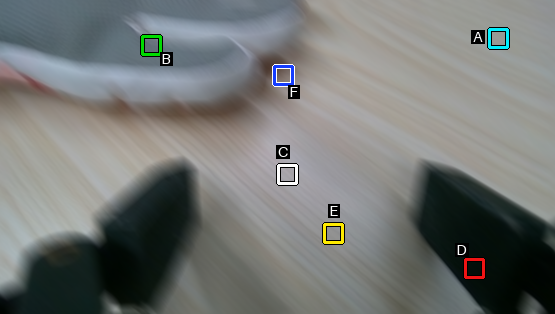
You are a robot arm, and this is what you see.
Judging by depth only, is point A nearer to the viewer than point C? no
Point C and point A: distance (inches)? 5.4 inches
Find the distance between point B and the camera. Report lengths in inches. 4.4 inches
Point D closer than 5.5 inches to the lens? yes
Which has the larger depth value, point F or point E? point F
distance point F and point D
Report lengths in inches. 4.2 inches
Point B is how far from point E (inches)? 3.9 inches
